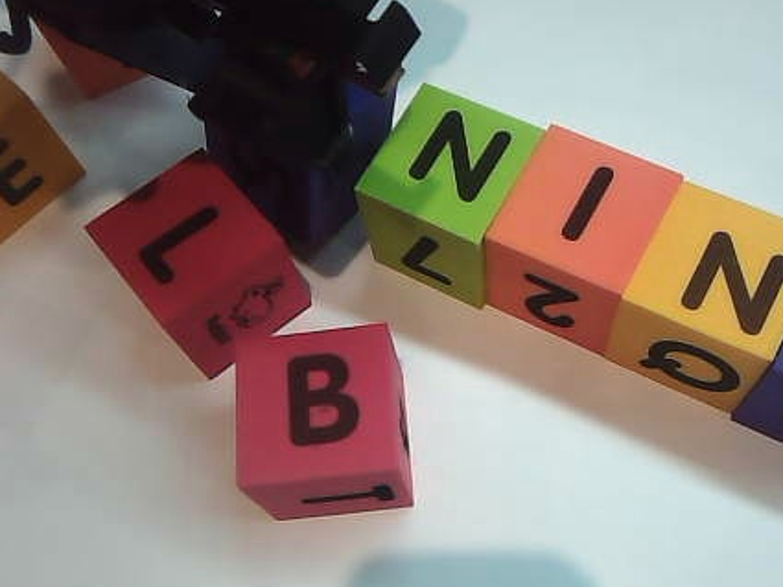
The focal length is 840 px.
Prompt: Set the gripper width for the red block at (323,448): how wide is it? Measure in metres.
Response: The red block at (323,448): about 0.053 metres.

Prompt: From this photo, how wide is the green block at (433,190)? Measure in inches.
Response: Looks like 1.9 inches.

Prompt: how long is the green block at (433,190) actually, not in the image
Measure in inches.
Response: I'd say 2.6 inches.

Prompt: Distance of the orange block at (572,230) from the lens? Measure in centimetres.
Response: 28.0 centimetres or so.

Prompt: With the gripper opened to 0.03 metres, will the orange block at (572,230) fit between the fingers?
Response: No

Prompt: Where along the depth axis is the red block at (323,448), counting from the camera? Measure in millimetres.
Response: Its depth is about 261 millimetres.

